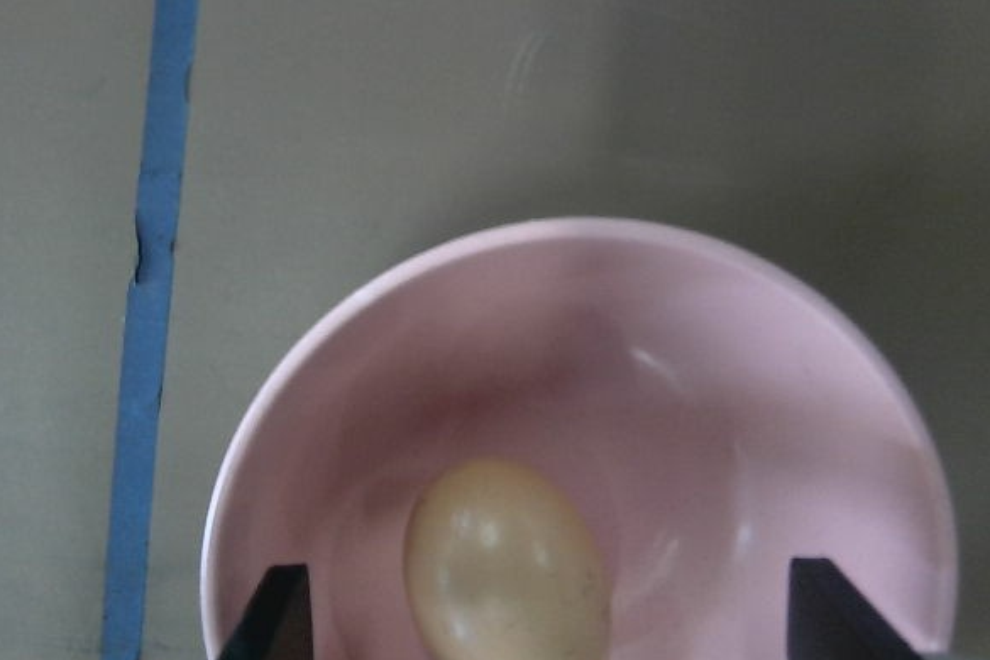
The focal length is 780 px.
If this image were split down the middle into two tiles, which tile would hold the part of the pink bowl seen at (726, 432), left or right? right
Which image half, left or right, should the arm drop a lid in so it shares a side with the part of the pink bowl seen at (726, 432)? right
